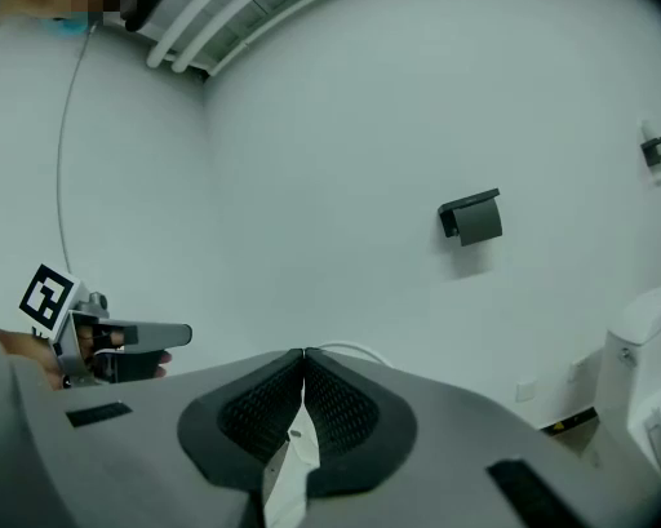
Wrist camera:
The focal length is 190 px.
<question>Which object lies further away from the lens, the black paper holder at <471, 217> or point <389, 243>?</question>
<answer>Point <389, 243>.</answer>
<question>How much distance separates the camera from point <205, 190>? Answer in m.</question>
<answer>1.000 meters.</answer>
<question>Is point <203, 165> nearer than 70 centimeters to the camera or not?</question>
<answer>No.</answer>
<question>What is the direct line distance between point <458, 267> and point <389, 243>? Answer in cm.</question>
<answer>25.9 centimeters.</answer>
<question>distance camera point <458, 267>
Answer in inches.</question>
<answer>24.6 inches.</answer>
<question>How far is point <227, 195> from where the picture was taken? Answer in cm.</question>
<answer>100.2 centimeters.</answer>
